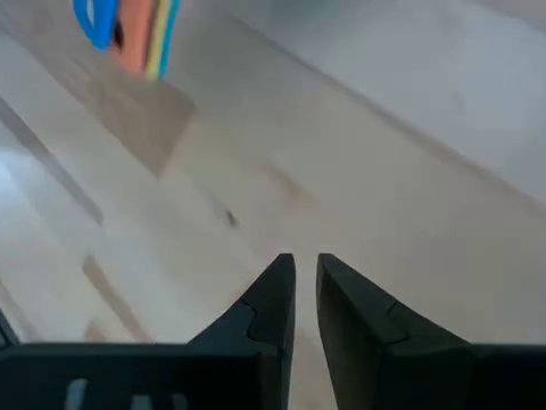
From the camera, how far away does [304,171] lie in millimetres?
160

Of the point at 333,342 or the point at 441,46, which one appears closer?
the point at 333,342

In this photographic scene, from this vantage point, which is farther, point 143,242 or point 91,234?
point 91,234

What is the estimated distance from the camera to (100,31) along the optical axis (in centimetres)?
13.3

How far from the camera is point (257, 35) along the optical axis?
0.17 m

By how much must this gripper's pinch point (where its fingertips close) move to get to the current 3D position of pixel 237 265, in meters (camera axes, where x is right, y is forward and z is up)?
(-0.027, 0.070, -0.010)

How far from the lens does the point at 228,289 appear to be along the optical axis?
7.17 inches

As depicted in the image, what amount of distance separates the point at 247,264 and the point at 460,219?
9.4 centimetres

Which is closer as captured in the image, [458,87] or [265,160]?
[458,87]

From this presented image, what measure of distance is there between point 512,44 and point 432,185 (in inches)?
2.04

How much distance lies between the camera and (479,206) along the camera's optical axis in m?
0.13

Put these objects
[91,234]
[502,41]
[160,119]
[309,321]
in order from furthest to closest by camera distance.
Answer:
[91,234] > [160,119] > [309,321] > [502,41]

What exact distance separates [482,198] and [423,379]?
0.10 metres

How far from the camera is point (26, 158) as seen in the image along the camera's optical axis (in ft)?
0.88

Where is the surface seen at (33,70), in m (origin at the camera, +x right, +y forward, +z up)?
(-0.170, 0.259, 0.096)

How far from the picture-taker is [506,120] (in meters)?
0.12

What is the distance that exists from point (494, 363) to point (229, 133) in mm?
158

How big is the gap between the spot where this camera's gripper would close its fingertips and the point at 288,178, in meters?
0.06

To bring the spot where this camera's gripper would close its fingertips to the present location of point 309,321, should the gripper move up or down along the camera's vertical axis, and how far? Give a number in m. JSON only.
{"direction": "down", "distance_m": 0.032}

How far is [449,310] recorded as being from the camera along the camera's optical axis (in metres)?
0.13

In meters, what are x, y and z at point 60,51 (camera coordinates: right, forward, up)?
(-0.141, 0.243, 0.102)

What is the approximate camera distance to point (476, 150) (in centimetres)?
12.8

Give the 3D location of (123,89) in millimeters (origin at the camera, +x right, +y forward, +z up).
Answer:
(-87, 214, 67)

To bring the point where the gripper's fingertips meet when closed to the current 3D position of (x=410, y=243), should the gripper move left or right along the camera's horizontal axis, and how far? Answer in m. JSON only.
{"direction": "right", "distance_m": 0.042}

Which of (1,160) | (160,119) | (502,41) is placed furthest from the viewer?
(1,160)
